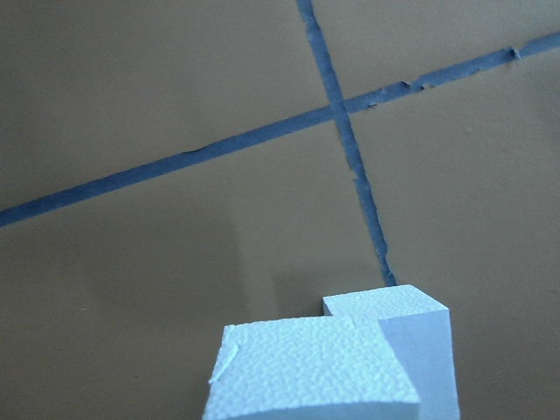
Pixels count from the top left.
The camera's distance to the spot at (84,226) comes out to 26 centimeters.
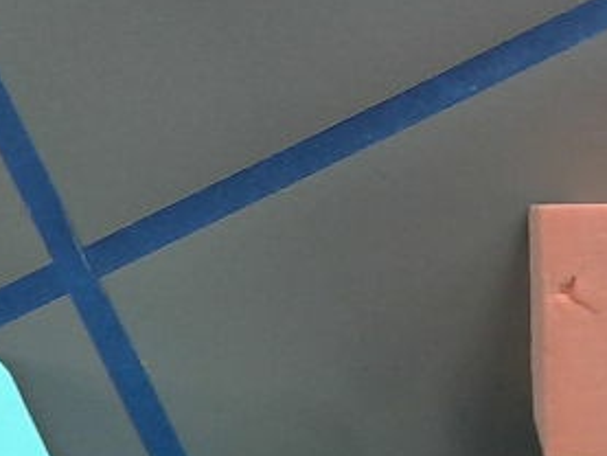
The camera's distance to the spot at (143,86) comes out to 30 centimeters.
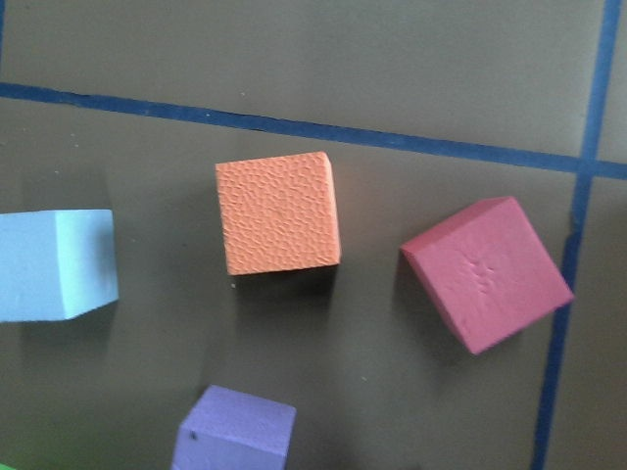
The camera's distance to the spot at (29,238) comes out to 24 centimeters.
